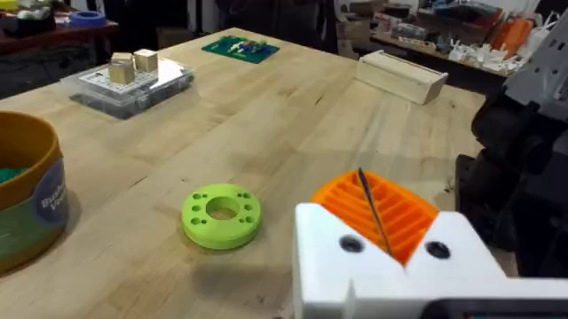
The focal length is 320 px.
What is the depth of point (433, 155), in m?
0.555
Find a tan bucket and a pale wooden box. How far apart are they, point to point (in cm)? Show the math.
Tan bucket: at (22, 199), depth ≈ 25.8 cm
Pale wooden box: at (401, 74), depth ≈ 73.0 cm
Gap across the image ≈ 53.0 cm
Depth gap = 73.0 - 25.8 = 47.2 cm
Distance = √(gap across the image² + depth gap²) = √(53.0² + 47.2²) = 71.0 cm
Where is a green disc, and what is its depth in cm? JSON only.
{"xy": [220, 213], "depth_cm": 37.5}
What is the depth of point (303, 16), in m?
1.722
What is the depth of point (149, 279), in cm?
30.0
